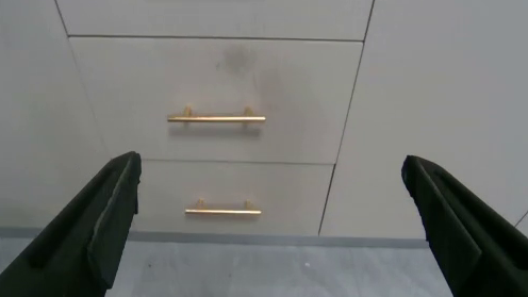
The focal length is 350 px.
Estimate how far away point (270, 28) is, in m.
0.442
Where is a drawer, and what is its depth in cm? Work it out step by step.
Position in the image: (286, 78)
Edge pixels: (89, 97), (348, 103)
Apparent size = sqrt((348 - 89)^2 + (103 - 97)^2) = 259 px
Actual size ≈ 38.9 cm
Depth = focal length * actual size / apparent size = 350 * 38.9 / 259 = 52.6 cm
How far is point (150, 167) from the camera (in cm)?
61.8
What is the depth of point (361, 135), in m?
0.554
